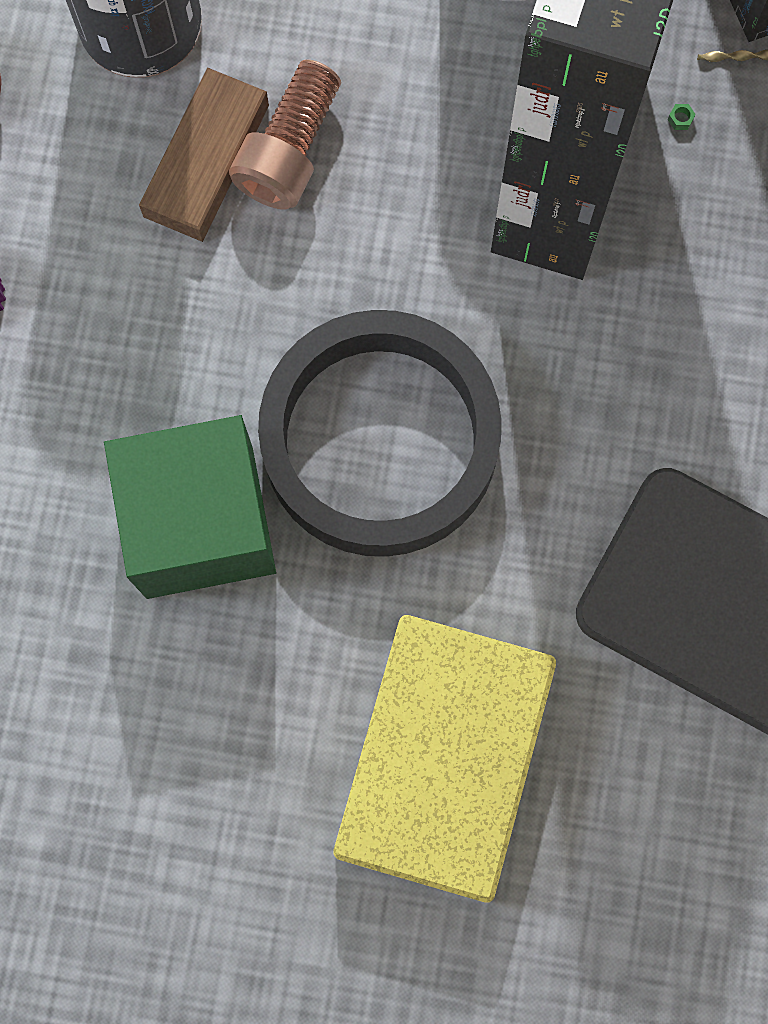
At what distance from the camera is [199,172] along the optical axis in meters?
0.688

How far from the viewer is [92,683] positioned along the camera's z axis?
66.0cm

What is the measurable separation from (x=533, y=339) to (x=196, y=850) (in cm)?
24.6

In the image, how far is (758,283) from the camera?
2.272ft

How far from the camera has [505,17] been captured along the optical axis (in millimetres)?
718

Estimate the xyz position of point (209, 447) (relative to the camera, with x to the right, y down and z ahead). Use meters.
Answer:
(-0.065, -0.024, 0.625)

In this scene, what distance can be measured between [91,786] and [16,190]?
251mm

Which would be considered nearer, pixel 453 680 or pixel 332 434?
pixel 453 680

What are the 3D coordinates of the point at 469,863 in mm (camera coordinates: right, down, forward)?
(32, 130, 619)

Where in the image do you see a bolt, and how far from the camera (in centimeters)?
[286, 140], 68.1 centimeters

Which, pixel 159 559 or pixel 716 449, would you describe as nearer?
pixel 159 559

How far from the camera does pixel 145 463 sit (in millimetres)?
624

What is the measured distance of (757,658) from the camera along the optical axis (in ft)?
2.140

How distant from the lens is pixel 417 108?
0.709m

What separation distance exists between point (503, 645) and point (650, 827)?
0.092 m

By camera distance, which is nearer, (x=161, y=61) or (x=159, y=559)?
(x=159, y=559)

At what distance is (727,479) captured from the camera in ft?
2.216

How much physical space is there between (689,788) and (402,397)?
0.633 feet
